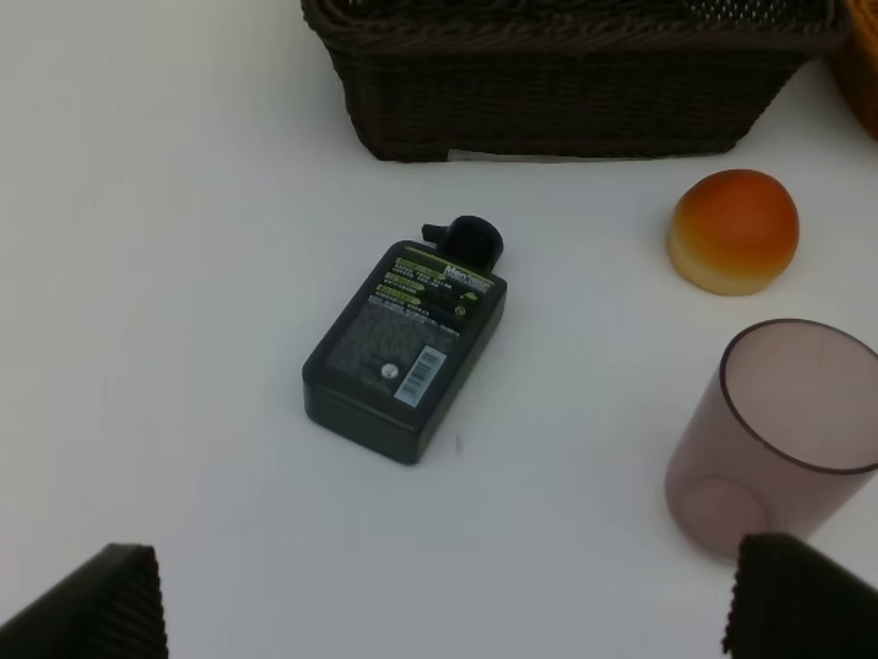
The dark basket at (567, 78) lies, in relation to the cup, on the left side of it in the image.
from the camera's view, the black pump cap at (470, 239) is, relative to the cup, on the left.
The way the dark basket at (567, 78) must go, vertically in the frame, to land at the cup is down.
The way the cup must go, vertically in the frame, to land at the black pump cap at (470, 239) is up.
